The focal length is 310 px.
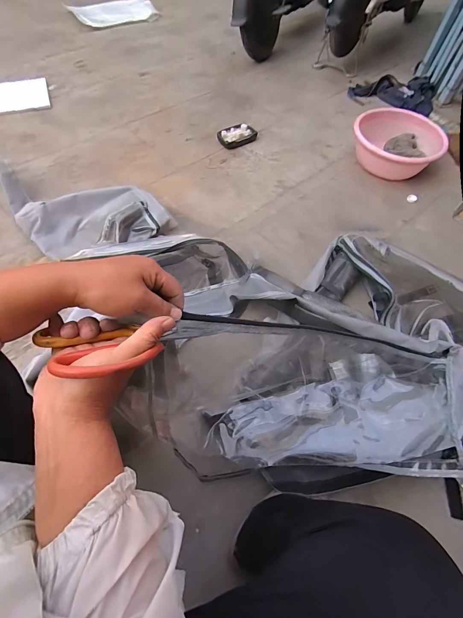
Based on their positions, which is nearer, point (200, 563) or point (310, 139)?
point (200, 563)

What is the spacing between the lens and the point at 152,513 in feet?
0.781

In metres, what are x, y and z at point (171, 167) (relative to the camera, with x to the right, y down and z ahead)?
(-0.238, -0.559, 1.244)

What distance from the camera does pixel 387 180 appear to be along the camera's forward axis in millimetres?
1271

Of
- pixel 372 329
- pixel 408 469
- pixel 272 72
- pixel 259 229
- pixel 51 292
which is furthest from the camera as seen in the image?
pixel 272 72

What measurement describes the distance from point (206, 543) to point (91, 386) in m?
0.541

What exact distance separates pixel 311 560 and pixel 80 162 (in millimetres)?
1397

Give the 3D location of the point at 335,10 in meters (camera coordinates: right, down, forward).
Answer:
(0.502, -1.438, 1.515)

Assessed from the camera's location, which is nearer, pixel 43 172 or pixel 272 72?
pixel 43 172

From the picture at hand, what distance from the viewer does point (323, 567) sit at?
284 millimetres

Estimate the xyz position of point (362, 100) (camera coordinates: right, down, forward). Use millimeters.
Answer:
(686, -1092, 1646)

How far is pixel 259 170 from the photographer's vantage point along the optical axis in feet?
4.181

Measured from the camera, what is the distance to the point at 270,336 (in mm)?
881

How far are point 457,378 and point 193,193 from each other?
964 mm

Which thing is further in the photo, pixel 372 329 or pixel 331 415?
pixel 372 329

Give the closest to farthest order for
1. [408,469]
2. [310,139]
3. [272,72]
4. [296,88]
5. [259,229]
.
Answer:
[408,469] → [259,229] → [310,139] → [296,88] → [272,72]

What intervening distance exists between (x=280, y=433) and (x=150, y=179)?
40.03 inches

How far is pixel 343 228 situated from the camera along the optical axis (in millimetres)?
1091

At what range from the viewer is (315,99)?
62.41 inches

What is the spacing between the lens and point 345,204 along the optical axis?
3.784 ft

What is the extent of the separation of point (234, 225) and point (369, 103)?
1189 mm

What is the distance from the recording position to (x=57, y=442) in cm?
23.8

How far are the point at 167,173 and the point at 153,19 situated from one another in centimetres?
164.9
